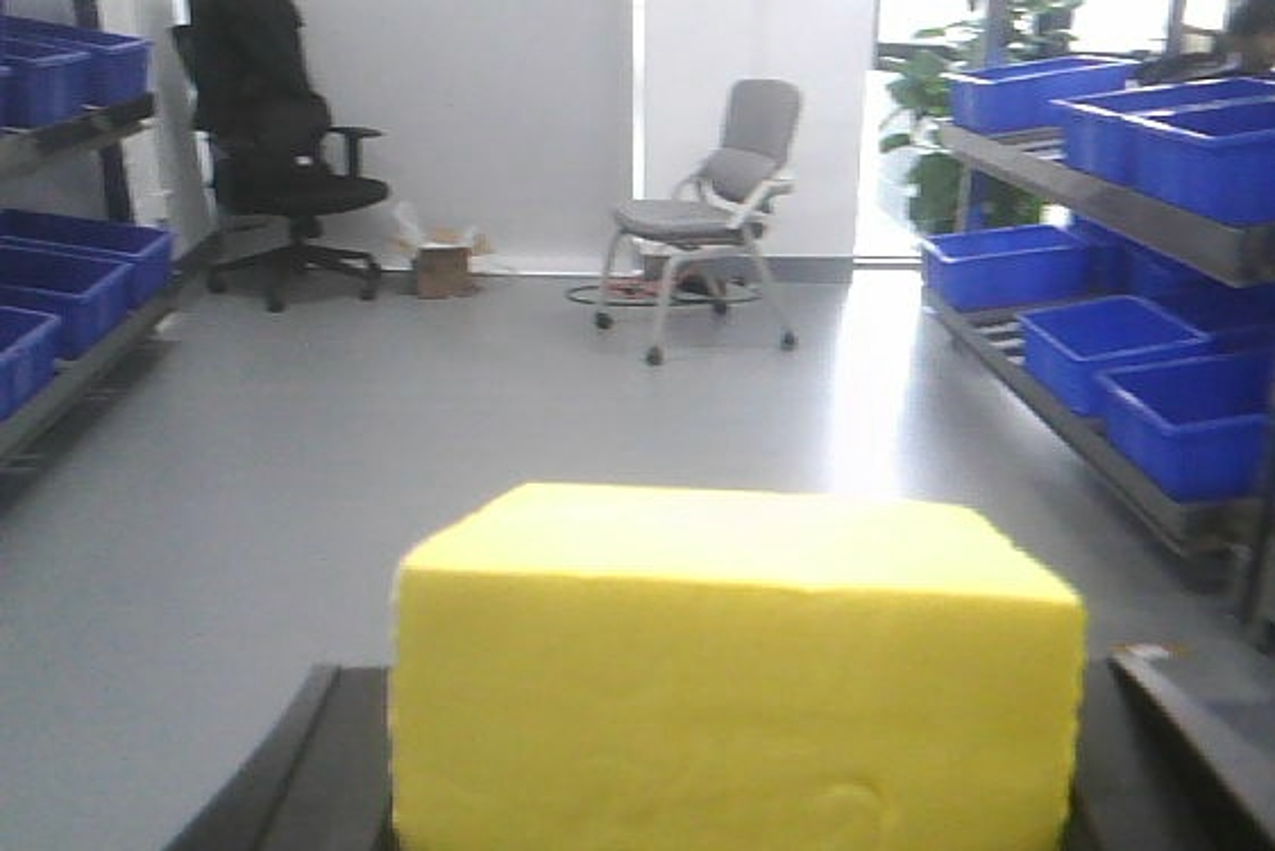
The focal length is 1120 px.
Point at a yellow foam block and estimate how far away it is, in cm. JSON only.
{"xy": [733, 747], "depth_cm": 8.3}
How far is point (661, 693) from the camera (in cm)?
8.2
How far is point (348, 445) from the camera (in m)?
2.86
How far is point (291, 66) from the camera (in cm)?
398.5
